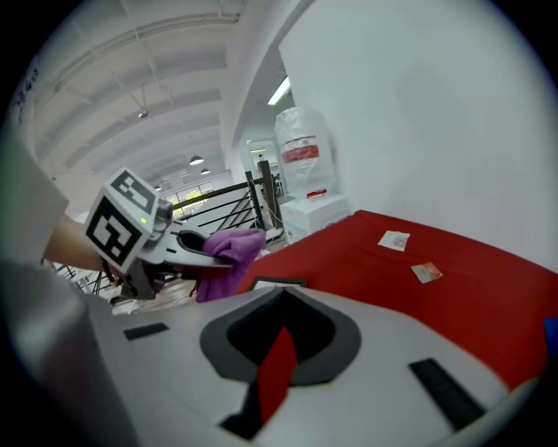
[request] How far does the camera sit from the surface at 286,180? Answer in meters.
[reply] 0.691 meters
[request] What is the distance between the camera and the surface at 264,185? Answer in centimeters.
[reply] 209.9 centimeters
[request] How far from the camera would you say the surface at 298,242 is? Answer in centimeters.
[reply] 51.9 centimeters
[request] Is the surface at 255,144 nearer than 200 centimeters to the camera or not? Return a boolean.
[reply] False
